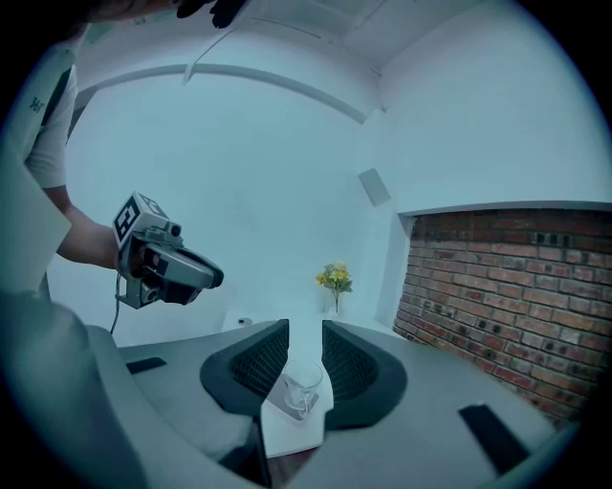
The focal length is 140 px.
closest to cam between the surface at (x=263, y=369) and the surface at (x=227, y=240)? the surface at (x=263, y=369)
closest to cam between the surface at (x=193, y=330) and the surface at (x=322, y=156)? the surface at (x=193, y=330)
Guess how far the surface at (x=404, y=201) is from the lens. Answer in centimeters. about 73.3cm
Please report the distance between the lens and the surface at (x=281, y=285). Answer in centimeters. about 72.6cm
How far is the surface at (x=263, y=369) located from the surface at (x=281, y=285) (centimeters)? about 67.3cm
